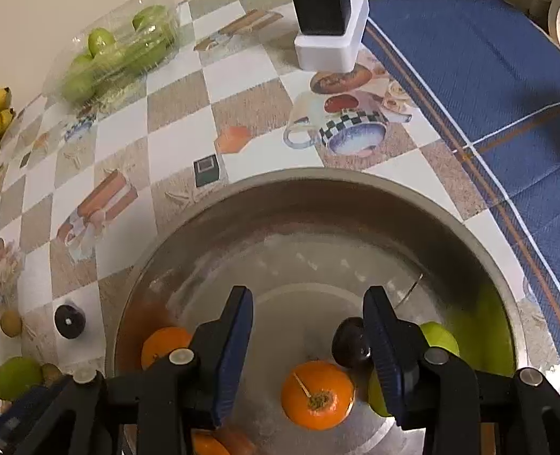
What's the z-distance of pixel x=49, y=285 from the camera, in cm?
25.4 cm
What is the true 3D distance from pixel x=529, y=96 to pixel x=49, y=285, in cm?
46.8 cm
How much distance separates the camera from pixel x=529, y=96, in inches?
8.0 in
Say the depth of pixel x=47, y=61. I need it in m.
0.385 m
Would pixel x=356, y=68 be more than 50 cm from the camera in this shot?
no
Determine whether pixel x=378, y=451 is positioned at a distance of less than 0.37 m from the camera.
yes
